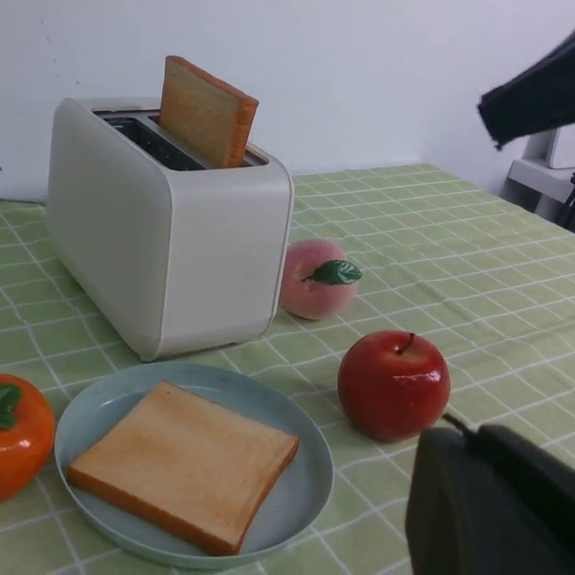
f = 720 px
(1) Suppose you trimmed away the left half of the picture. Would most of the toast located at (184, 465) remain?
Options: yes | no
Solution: no
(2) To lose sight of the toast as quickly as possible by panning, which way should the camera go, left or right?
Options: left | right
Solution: right
